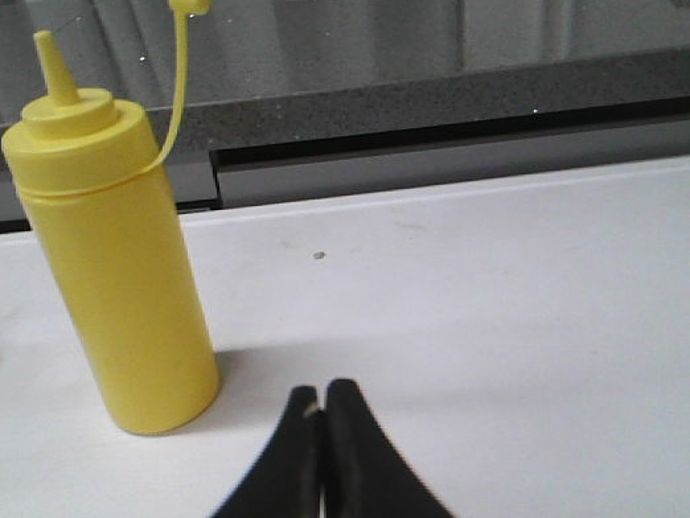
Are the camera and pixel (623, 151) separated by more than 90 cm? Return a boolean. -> false
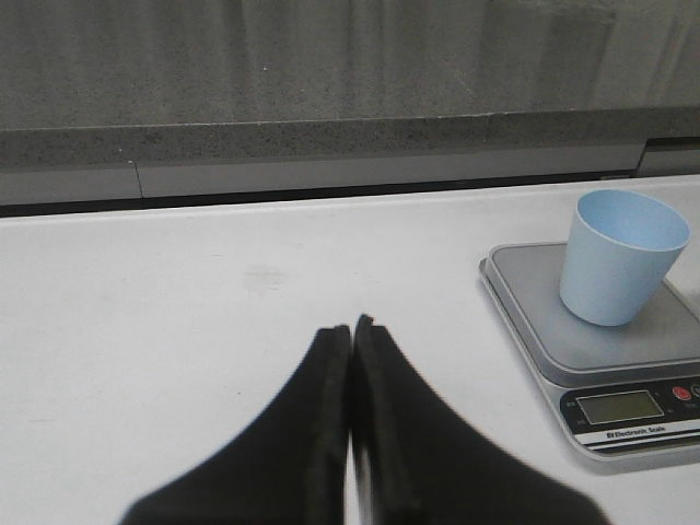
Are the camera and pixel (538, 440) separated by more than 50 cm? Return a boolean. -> false
